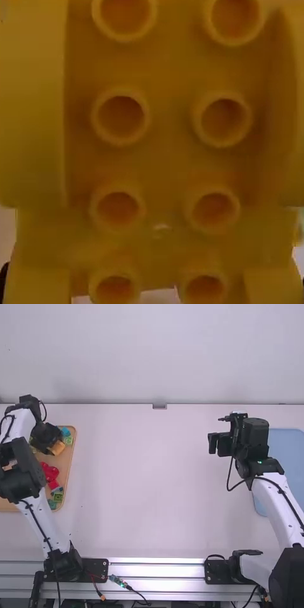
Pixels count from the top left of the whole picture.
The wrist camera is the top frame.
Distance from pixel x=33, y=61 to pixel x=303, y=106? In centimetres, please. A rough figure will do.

~4 cm

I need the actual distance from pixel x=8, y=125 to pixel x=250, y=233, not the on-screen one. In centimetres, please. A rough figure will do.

~5 cm

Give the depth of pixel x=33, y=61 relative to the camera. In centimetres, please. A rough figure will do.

~6 cm

